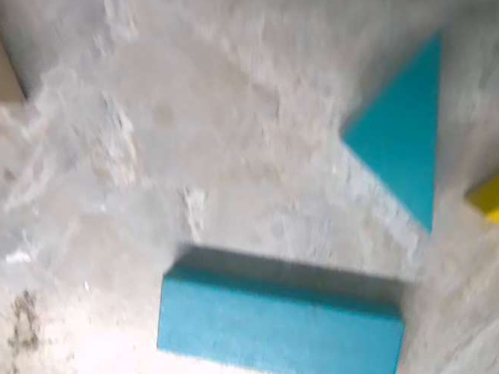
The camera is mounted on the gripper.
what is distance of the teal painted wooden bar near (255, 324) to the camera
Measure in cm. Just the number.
18.9
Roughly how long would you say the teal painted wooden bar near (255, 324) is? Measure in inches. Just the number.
3.5
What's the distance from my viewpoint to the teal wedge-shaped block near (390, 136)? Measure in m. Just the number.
0.157
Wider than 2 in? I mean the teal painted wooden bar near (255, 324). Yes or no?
No.
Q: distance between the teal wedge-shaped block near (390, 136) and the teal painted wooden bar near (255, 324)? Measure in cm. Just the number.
7.9
